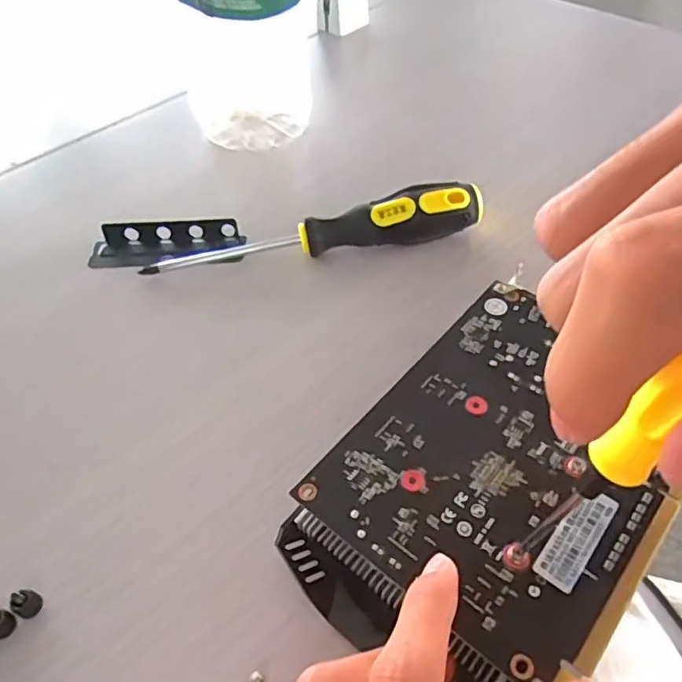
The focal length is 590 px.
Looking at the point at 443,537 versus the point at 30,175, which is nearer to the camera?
the point at 443,537

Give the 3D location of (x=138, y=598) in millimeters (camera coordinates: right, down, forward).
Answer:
(-78, 100, 228)

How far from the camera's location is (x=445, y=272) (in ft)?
1.12

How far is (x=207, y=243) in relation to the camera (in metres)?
0.37

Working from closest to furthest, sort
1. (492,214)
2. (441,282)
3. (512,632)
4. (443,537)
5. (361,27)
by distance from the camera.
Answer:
(512,632)
(443,537)
(441,282)
(492,214)
(361,27)

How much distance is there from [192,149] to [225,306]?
16.8cm

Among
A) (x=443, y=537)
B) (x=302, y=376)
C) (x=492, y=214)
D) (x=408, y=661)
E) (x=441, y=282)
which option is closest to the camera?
(x=408, y=661)

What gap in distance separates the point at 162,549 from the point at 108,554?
0.02 metres

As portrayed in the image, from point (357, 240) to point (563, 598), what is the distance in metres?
0.22

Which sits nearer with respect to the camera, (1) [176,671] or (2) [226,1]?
(1) [176,671]

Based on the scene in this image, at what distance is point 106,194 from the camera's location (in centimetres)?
40.7

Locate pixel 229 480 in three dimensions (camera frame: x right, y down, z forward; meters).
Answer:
(-0.049, 0.062, 0.260)

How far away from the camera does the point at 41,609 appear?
0.745 ft

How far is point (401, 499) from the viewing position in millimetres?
213

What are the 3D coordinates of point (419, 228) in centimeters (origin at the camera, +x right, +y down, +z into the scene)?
(4.6, -6.5, 34.1)

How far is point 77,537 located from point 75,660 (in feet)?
0.15

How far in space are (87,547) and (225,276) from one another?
0.17 meters

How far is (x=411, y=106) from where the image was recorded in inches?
18.32

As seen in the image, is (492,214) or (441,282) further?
(492,214)

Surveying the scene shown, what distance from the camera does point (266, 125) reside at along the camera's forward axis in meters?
0.45

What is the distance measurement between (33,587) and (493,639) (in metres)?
0.17

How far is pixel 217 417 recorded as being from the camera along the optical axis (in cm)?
28.2

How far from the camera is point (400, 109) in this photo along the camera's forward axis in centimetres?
46.5
